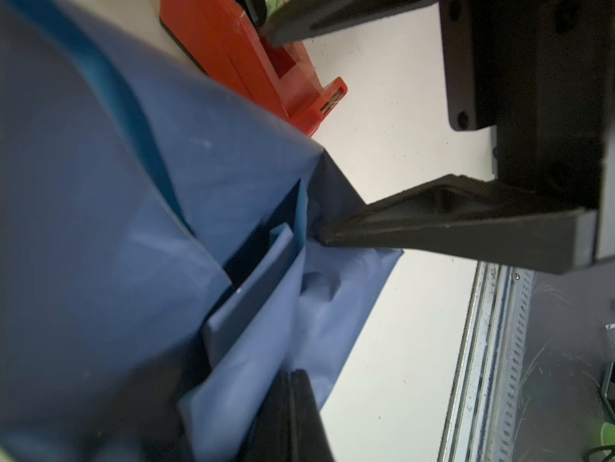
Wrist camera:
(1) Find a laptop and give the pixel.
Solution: This photo doesn't show any laptop.
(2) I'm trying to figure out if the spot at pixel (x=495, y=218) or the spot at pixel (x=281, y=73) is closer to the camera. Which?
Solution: the spot at pixel (x=495, y=218)
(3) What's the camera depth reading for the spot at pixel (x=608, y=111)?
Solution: roughly 0.070 m
